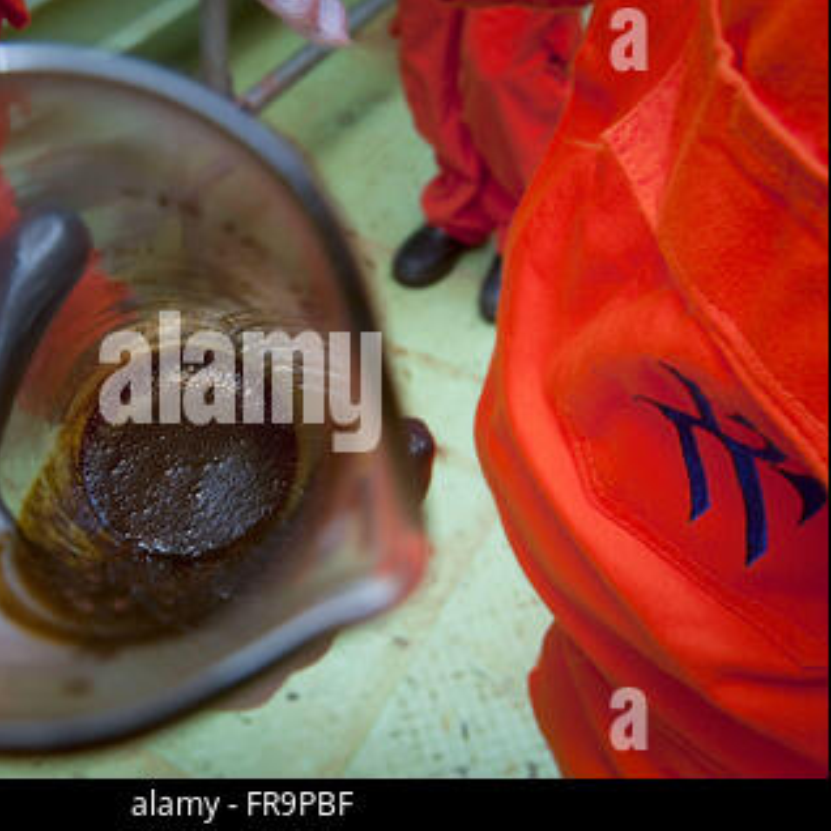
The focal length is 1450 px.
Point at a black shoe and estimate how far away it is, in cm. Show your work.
Location: (427, 257)
Edges: (395, 275), (458, 241)
Size in pixels = sqrt((458 - 395)**2 + (275 - 241)**2) = 72 px
Actual size ~ 14.0 cm
Depth = focal length * actual size / size in pixels = 1450 * 14.0 / 72 = 281.9 cm
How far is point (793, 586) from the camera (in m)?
1.182
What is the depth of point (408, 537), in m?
1.035
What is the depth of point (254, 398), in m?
1.246
